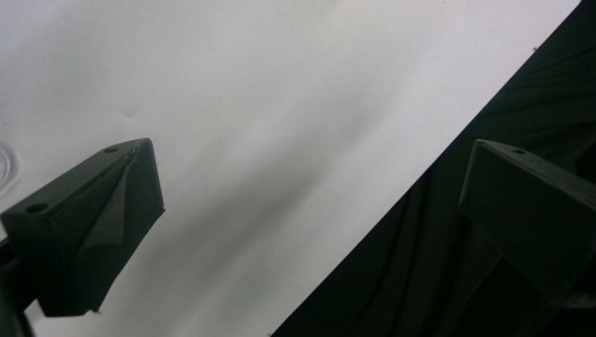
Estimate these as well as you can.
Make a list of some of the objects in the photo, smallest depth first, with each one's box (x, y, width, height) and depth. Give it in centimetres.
- clear round plastic object: [0, 139, 15, 55], 10.5 cm
- black fabric curtain: [274, 1, 322, 336], 22.6 cm

